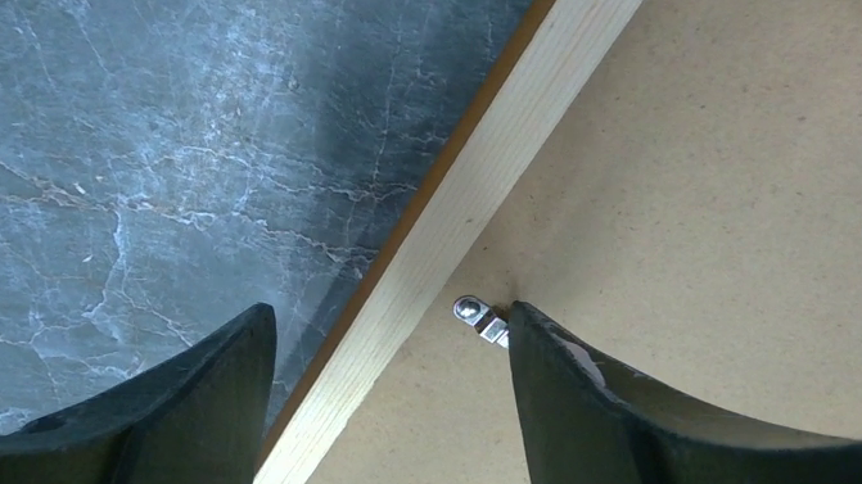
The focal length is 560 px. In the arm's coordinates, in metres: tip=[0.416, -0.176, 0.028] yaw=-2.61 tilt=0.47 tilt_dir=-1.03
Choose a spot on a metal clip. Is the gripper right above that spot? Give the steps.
Metal clip: at (473, 311)
Where the gripper would land: (389, 309)
Gap right in the picture: about 0.024 m
Gap up in the picture: about -0.005 m
Picture right, in the arm's axes = (cos(yaw), sin(yaw)) = (cos(-2.61), sin(-2.61)) = (-0.862, -0.507)
Picture up, in the arm's axes = (-sin(yaw), cos(yaw)) = (0.507, -0.862)
Move = gap right * picture right + gap up * picture up = 0.024 * (-0.862, -0.507) + (-0.005) * (0.507, -0.862) = (-0.023, -0.008) m
Goal = tip + move = (0.416, -0.176) + (-0.023, -0.008) = (0.393, -0.184) m
Length of the move = sqrt((-0.023)^2 + (-0.008)^2) = 0.024 m
Lined up (within 0.02 m)? 0.024 >= 0.02, so no
